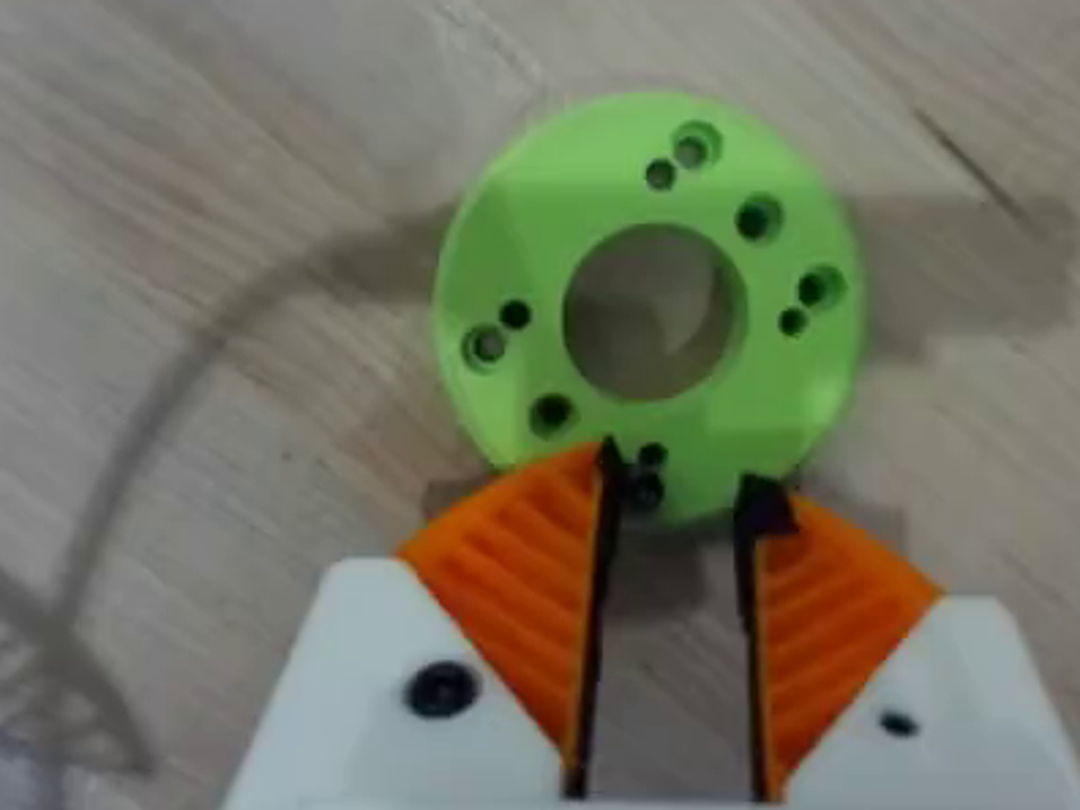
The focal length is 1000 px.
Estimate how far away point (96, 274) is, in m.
0.204
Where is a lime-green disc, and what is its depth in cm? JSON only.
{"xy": [636, 162], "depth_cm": 20.6}
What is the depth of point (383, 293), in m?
0.211
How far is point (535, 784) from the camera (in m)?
0.122
